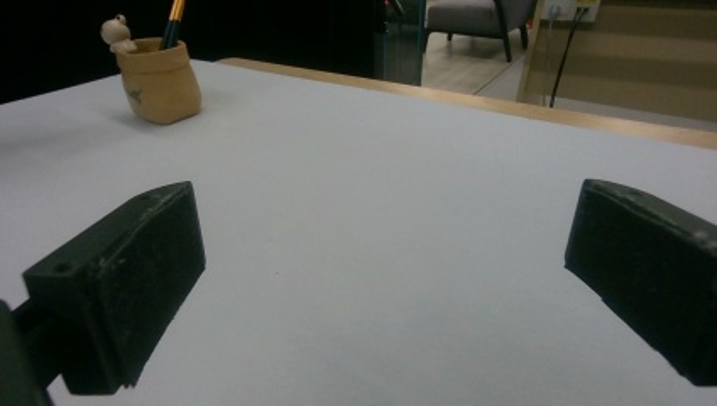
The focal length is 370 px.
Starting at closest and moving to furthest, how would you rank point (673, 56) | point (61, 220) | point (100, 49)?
1. point (61, 220)
2. point (100, 49)
3. point (673, 56)

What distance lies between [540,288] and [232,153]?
28.2cm

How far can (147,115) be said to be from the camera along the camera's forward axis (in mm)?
405

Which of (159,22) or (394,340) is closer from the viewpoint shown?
(394,340)

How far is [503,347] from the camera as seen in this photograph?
0.565 ft

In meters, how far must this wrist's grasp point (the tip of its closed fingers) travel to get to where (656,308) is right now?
0.07

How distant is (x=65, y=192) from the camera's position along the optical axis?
30.3cm

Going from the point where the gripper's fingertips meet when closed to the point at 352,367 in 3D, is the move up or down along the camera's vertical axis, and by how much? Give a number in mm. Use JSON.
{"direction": "down", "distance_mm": 69}

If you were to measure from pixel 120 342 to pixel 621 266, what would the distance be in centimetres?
9.6

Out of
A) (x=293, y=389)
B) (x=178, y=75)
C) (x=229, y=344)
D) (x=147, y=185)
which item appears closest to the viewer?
(x=293, y=389)

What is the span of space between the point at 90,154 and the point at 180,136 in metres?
0.08

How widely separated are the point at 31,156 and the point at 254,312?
1.081 ft

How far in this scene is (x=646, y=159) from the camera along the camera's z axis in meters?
0.31

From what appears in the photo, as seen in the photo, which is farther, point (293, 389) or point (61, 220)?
point (61, 220)

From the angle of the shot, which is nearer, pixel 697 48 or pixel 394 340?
pixel 394 340

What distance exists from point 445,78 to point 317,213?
2.83 meters

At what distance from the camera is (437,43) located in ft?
12.61

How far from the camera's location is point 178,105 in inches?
16.04

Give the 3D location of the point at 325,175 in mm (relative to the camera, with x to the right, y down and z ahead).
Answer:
(-27, -23, 311)

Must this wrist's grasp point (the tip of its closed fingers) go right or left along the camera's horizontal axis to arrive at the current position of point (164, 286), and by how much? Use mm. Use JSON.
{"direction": "left", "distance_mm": 46}

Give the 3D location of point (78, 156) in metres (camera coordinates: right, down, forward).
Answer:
(-0.273, -0.045, 0.356)

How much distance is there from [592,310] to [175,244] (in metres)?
0.20

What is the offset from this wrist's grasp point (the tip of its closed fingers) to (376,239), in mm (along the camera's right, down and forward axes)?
(3, 17, 128)

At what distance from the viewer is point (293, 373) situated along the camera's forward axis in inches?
6.58

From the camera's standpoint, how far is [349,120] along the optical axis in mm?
404

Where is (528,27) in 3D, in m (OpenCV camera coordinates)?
(1.676, -1.721, 3.594)

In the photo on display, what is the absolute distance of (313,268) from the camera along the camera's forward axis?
0.22 meters
